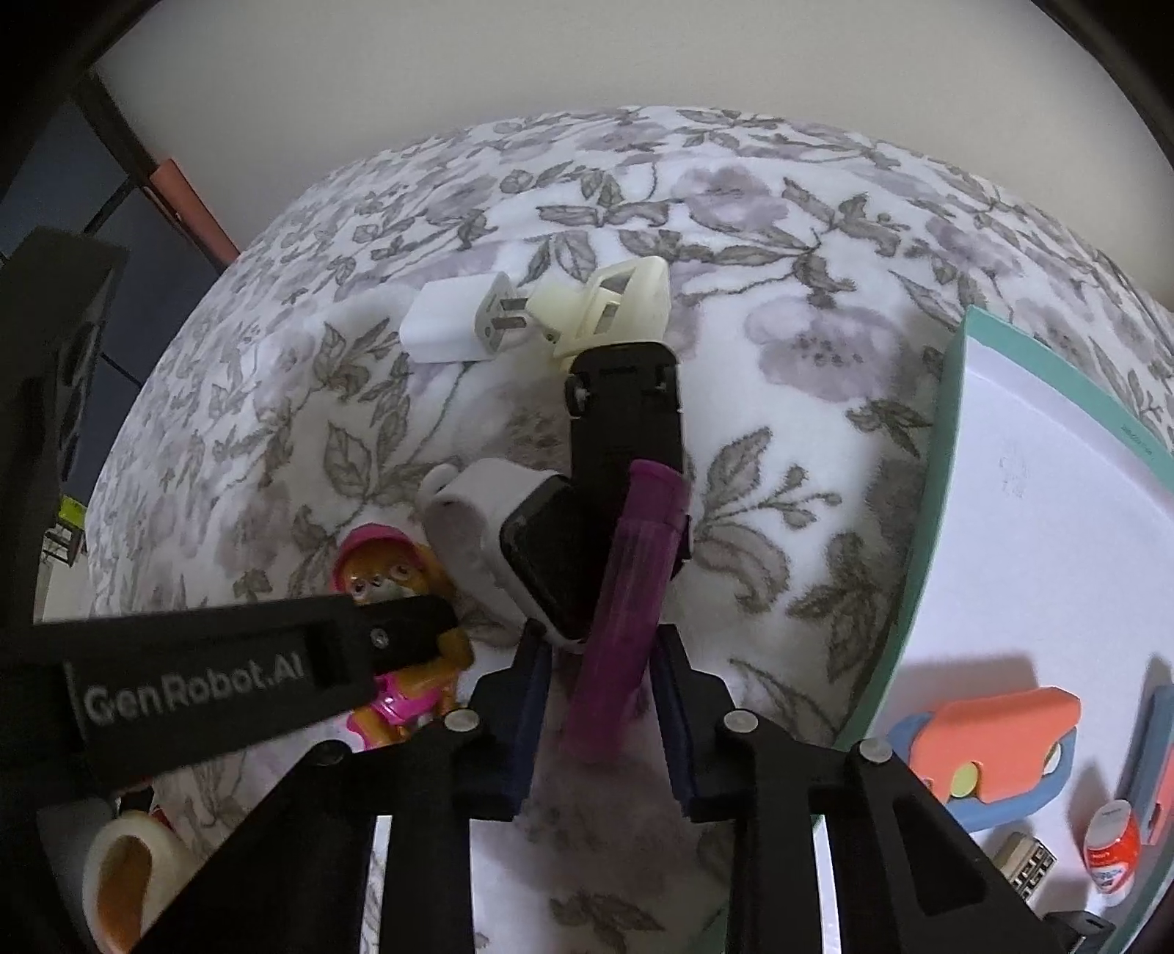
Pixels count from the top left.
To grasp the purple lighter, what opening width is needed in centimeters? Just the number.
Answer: 1.6
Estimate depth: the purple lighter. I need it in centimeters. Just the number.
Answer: 10.9
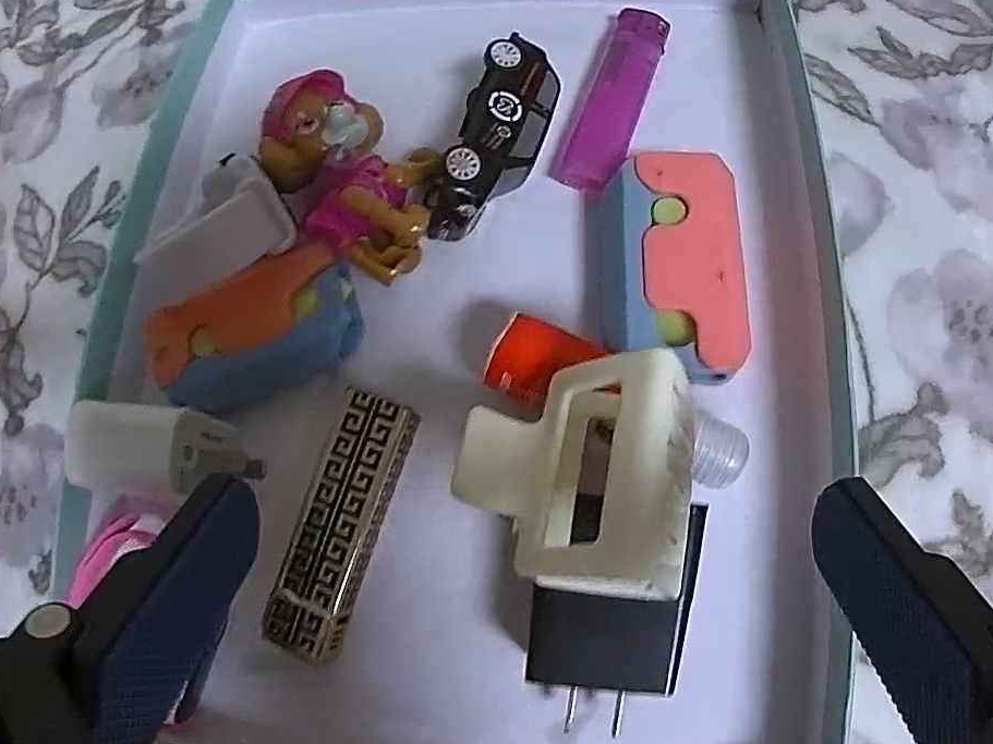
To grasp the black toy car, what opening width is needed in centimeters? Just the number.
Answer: 2.5
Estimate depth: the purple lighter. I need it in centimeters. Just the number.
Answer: 21.7
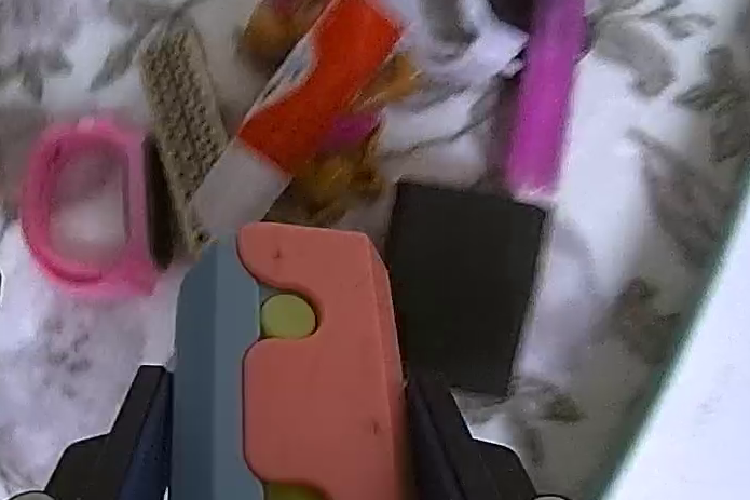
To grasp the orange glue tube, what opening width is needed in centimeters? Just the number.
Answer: 2.0
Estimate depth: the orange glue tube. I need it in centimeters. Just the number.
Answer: 16.5
